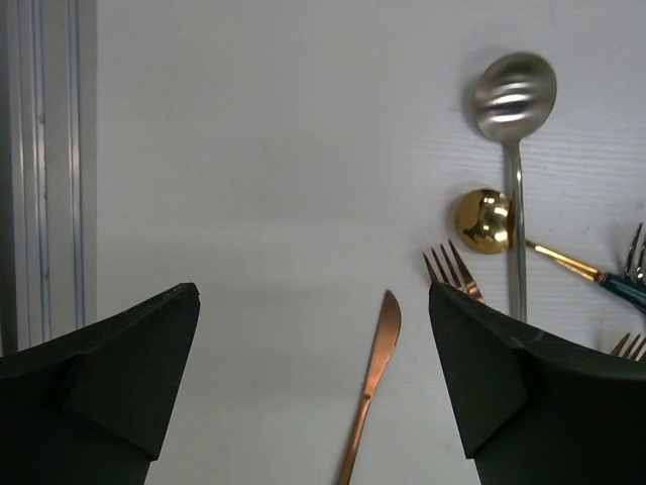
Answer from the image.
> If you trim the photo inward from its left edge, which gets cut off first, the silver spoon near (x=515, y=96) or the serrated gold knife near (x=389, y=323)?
the serrated gold knife
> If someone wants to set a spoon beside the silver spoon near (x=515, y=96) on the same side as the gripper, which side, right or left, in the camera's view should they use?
left
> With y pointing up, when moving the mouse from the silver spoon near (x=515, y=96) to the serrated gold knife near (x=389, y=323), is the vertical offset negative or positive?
negative
